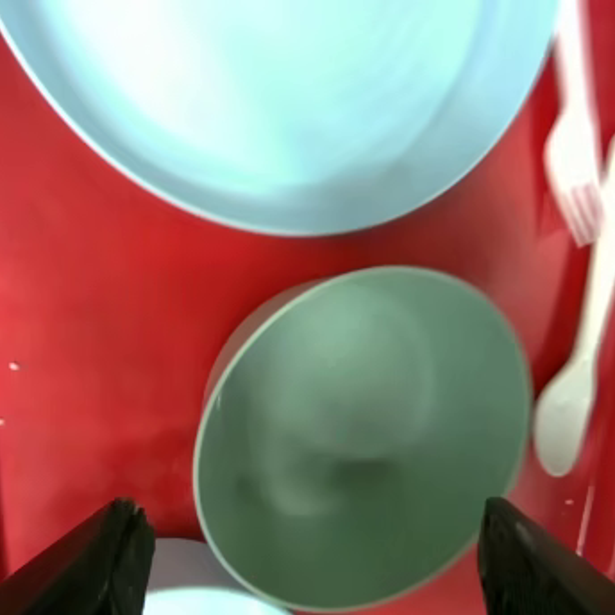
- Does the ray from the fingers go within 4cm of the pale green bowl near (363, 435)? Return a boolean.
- false
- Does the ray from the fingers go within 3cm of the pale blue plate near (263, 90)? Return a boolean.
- false
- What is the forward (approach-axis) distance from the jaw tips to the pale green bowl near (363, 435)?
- Approx. 12.3cm.
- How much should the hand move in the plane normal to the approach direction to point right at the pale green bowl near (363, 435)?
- Go 1.9cm to the right and 7.3cm down.
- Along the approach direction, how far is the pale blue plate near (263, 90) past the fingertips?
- Looks like 13.2cm.
